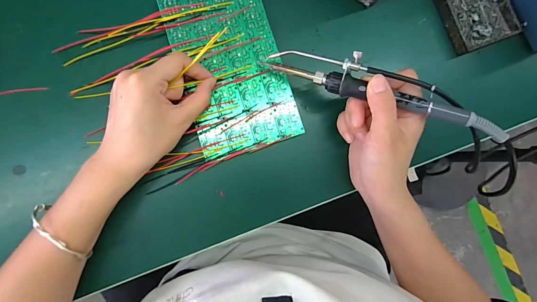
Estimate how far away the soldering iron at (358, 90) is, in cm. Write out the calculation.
Opposite edges: (264, 62), (509, 135)
Physical span across the view ≈ 22.4 cm
Apparent span = √((509 - 264)² + (135 - 62)²) = 256 px
Focal length ≈ 310 px
Distance from the camera = focal length × physical span / apparent span = 310 × 22.4 / 256 = 27.1 cm
